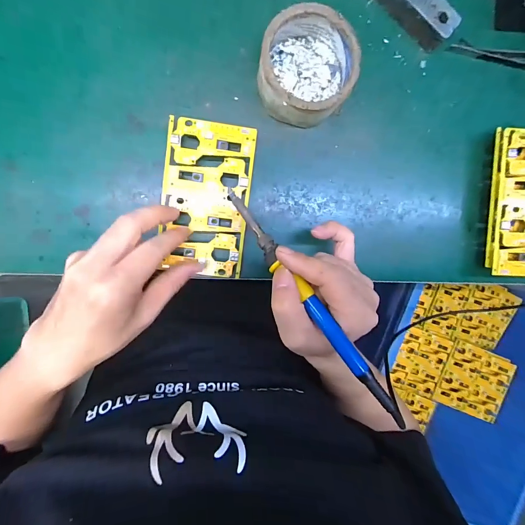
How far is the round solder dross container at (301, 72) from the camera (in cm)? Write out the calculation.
Opposite edges: (307, 2), (307, 128)
Physical size ~ 11.5 cm
Size in pixels = 128 - 2 = 126 px
Focal length ~ 310 px
Distance = focal length * physical size / size in pixels = 310 * 11.5 / 126 = 28.3 cm
